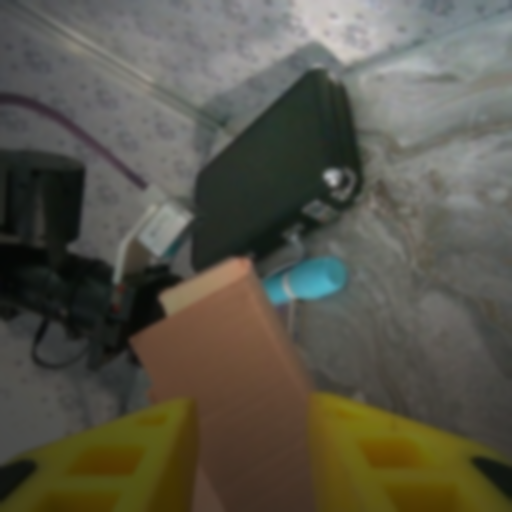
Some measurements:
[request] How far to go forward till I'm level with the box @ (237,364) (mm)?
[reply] 32
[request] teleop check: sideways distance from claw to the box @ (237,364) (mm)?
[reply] 4 left
